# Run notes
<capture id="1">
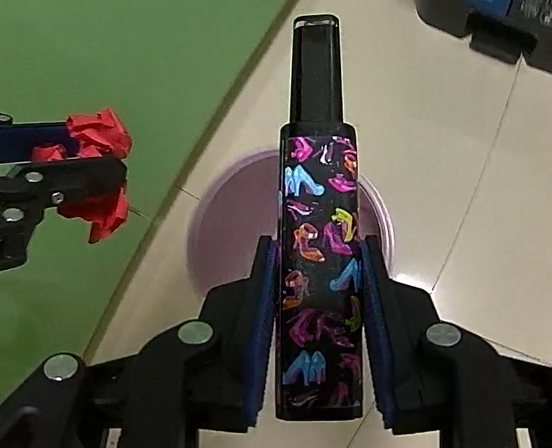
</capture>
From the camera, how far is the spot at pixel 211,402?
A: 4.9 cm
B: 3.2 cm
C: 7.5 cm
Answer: C
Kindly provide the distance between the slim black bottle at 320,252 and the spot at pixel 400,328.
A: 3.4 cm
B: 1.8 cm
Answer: A
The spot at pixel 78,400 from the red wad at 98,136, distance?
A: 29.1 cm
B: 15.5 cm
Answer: B
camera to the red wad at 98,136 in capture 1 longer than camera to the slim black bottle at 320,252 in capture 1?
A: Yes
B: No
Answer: A
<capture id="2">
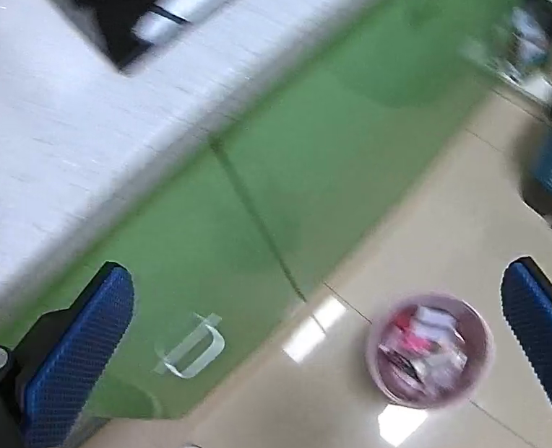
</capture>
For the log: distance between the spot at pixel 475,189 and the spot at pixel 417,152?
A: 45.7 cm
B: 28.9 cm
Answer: B
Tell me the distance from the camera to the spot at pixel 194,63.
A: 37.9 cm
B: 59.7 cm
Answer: A
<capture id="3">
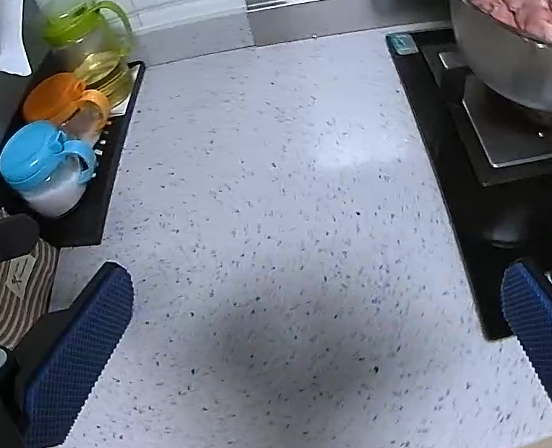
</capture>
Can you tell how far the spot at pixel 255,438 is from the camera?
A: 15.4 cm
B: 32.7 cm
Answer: B
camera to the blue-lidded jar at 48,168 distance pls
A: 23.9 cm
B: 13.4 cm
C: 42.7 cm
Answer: C
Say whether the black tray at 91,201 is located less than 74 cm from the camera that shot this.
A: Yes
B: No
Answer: A
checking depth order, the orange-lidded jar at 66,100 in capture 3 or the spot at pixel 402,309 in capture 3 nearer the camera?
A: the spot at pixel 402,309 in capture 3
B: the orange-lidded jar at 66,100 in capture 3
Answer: A
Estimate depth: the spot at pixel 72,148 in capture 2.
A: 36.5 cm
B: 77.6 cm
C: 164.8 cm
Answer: A
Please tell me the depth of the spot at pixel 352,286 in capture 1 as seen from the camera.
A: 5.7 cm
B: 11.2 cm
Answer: B
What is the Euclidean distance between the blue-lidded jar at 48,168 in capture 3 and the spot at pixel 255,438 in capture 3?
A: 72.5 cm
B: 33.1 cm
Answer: B
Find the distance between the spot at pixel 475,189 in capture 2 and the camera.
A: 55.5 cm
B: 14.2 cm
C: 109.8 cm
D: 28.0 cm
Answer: C
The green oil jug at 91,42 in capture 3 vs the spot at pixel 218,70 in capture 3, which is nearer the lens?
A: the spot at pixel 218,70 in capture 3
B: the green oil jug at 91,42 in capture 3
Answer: B
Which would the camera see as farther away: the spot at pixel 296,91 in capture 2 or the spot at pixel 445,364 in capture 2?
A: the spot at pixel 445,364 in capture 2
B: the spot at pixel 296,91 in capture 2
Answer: A
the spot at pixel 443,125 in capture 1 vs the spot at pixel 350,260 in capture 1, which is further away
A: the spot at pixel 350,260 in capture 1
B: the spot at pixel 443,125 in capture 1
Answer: B
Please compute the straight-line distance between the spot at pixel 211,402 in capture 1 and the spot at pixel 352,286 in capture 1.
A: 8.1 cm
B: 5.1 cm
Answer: B
